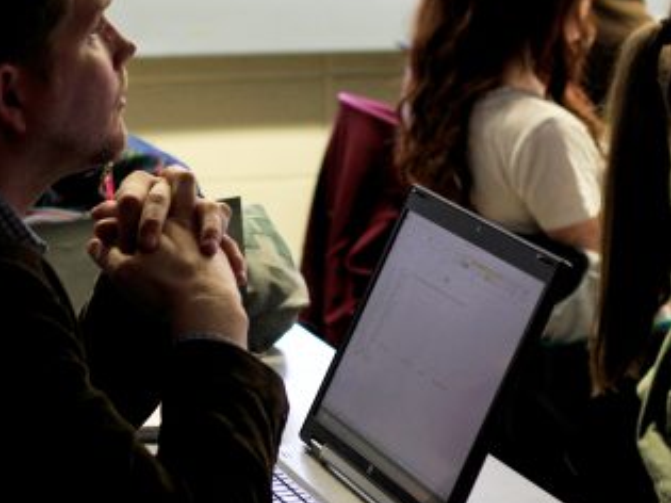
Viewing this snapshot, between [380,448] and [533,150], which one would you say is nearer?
[380,448]

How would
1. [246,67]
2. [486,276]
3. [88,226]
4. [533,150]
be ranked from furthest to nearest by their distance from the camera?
[246,67], [533,150], [88,226], [486,276]

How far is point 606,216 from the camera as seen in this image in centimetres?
273

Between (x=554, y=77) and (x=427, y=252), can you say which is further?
(x=554, y=77)

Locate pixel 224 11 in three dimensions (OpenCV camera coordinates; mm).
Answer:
(-256, -554, 4578)

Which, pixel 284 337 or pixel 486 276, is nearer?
pixel 486 276

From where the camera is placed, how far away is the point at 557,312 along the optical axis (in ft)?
10.2

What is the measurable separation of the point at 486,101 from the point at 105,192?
918 millimetres

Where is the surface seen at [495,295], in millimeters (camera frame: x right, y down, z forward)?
(148, 40, 1855)

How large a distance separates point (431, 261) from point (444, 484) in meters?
0.25

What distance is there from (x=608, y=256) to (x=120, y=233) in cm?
107

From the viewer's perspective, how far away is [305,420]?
215 cm

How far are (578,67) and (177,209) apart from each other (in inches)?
66.6

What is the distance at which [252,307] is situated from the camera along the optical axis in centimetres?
250

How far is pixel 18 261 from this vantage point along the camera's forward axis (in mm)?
1613

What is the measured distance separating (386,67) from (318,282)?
1.42 metres

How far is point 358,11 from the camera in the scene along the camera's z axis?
15.4ft

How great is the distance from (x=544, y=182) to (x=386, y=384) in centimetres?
124

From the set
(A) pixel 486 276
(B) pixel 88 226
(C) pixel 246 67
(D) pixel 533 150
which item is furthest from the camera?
(C) pixel 246 67

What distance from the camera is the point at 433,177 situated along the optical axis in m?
3.26

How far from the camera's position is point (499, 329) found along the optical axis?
1.83 meters

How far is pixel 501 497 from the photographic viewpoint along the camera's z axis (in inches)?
81.7

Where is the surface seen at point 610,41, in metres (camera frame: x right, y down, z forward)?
(0.54, -0.42, 3.96)
